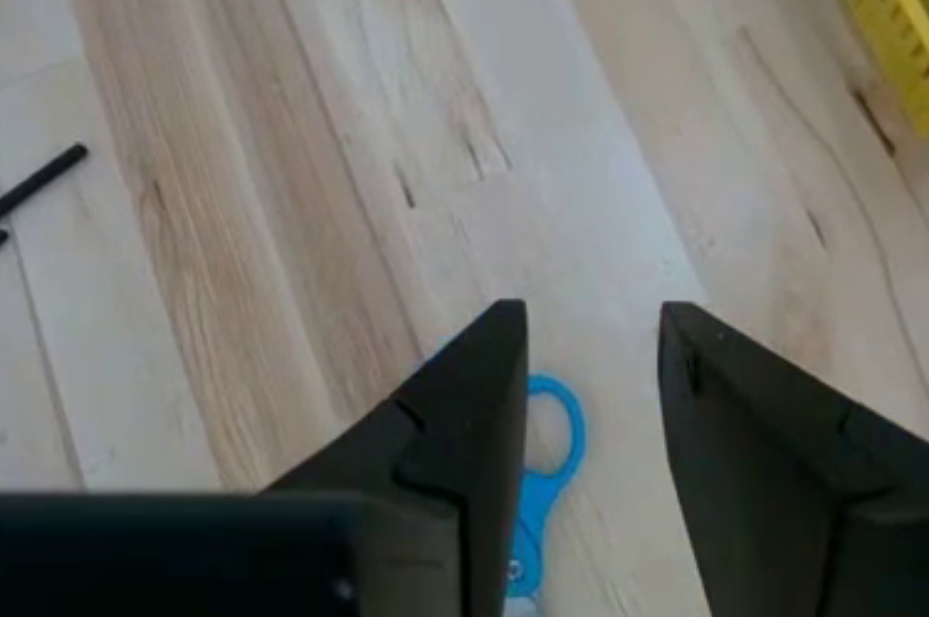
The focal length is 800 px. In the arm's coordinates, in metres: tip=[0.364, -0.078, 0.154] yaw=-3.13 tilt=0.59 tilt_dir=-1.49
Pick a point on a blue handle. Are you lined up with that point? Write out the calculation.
Blue handle: at (544, 428)
Spot straight below the gripper: (574, 362)
Offset right in the picture ≈ -0.010 m
Offset up in the picture ≈ -0.022 m
Picture right, in the arm's axes = (cos(yaw), sin(yaw)) = (cos(-3.13), sin(-3.13)) = (-1.000, -0.012)
Picture up, in the arm's axes = (-sin(yaw), cos(yaw)) = (0.012, -1.000)
Move = offset right * picture right + offset up * picture up = -0.010 * (-1.000, -0.012) + (-0.022) * (0.012, -1.000) = (0.010, 0.022) m
Goal = tip + move = (0.364, -0.078) + (0.010, 0.022) = (0.374, -0.056) m
Distance to move = sqrt(0.010^2 + 0.022^2) = 0.024 m
Lined up (within 0.02 m)? 0.024 >= 0.02, so no
